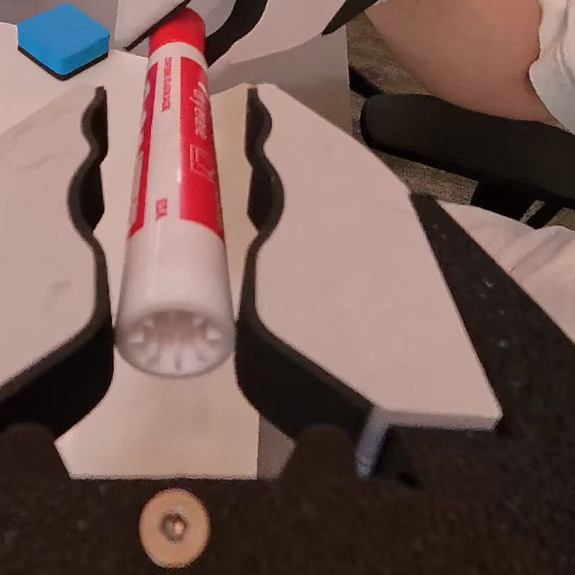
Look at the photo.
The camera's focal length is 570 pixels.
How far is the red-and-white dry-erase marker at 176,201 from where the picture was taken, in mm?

About 94 mm from the camera.

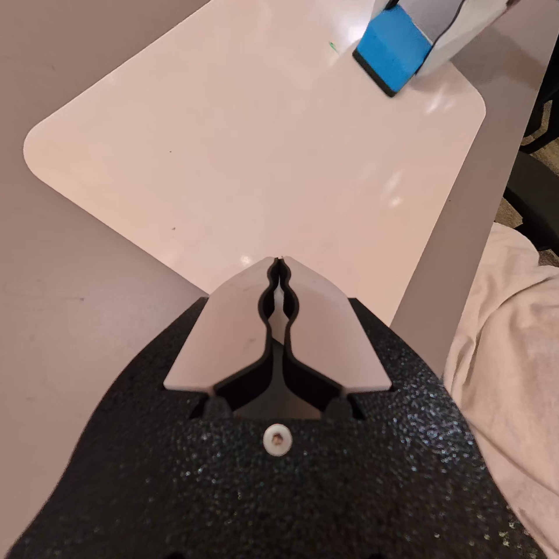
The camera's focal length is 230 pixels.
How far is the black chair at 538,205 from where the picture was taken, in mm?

About 336 mm from the camera.

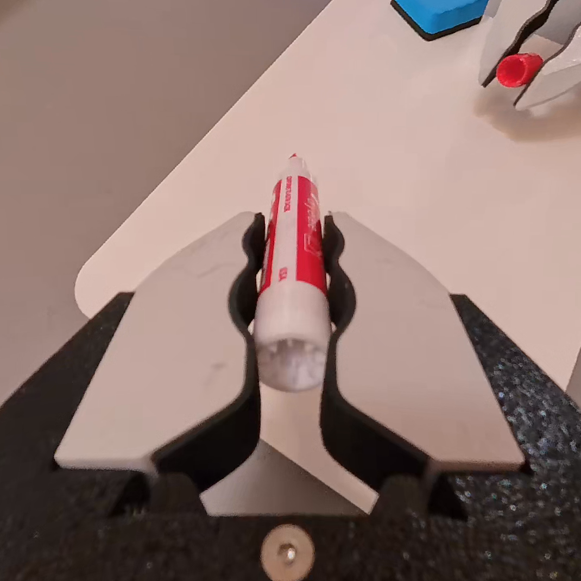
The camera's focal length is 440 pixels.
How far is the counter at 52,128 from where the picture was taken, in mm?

About 260 mm from the camera.

